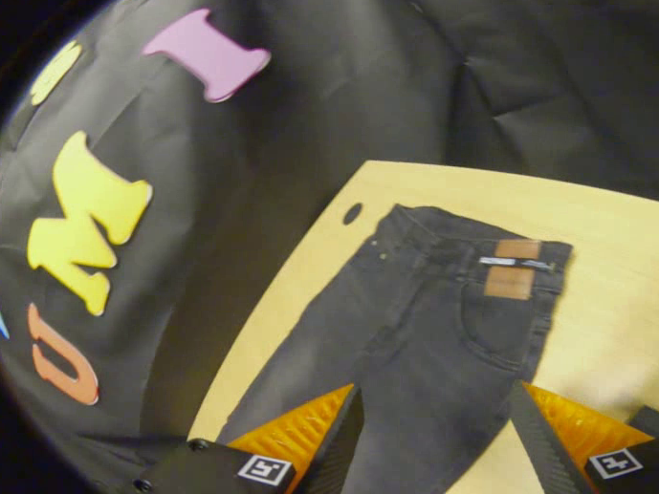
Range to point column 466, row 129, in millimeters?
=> 723
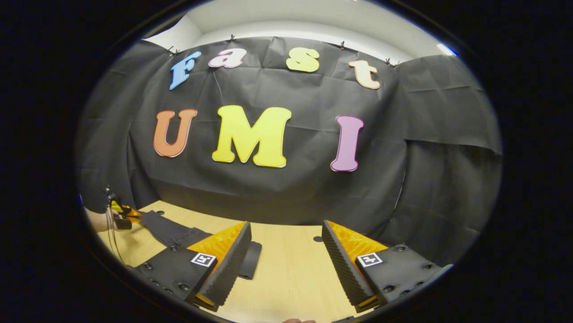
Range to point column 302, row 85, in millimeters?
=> 643
